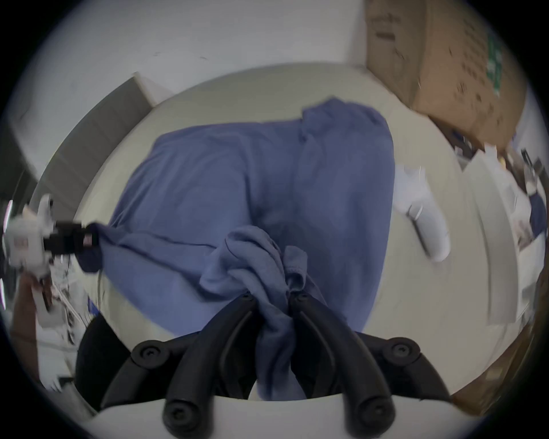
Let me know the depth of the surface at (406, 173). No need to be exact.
6 inches

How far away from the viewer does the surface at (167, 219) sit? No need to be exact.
8 inches

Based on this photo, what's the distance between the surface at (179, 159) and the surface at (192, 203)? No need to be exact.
5 inches

